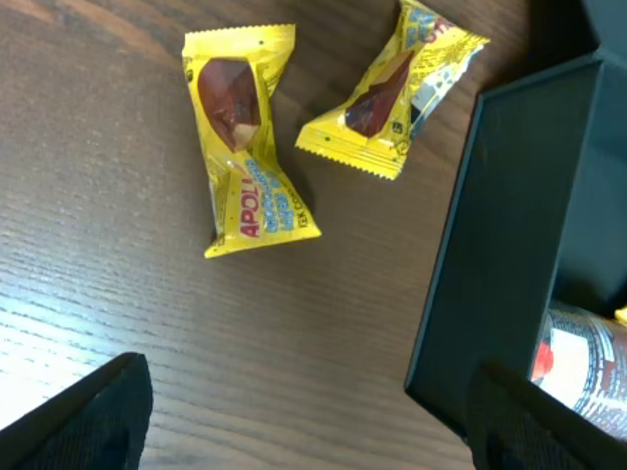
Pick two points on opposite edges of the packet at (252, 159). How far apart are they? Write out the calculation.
Actual size ≈ 10.1 cm
Opposite edges: (238, 29), (262, 246)
Size in pixels = √((262 - 238)² + (246 - 29)²) = 218 px
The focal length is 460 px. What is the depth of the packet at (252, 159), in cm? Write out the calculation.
Depth = focal length · actual size / size in pixels = 460 · 10.1 / 218 = 21.3 cm
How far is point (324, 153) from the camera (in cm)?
22.9
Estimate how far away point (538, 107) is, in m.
0.23
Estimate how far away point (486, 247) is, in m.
0.23
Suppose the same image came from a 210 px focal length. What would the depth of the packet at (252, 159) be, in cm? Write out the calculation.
Depth = focal length · actual size / size in pixels = 210 · 10.1 / 218 = 9.7 cm
